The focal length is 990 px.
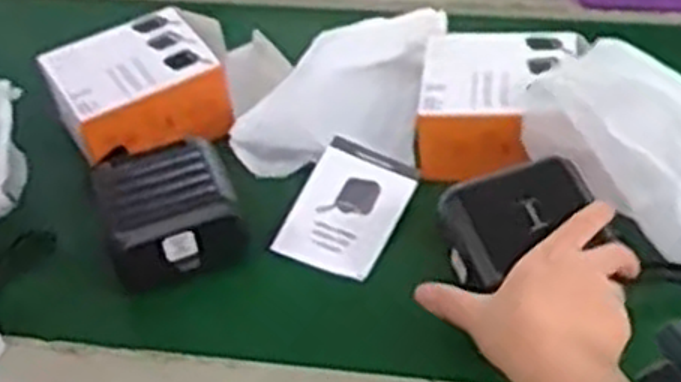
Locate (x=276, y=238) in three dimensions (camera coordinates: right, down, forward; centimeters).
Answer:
(-4.3, 3.4, 69.6)

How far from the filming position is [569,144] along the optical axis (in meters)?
0.657

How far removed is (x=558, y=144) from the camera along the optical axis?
66.2cm

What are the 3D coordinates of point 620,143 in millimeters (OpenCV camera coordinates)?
(175, -30, 610)

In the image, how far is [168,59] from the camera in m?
0.771

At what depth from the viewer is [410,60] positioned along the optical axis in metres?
0.768

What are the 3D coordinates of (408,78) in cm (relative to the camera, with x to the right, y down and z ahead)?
(5.3, -8.6, 76.2)

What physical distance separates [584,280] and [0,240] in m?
0.429

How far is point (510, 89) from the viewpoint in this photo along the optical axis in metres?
0.691

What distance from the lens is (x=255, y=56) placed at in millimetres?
871

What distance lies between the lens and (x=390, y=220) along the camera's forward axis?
0.691m

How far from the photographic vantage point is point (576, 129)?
635 millimetres

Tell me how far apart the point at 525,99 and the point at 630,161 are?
10.4cm

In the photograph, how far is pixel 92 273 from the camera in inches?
28.18
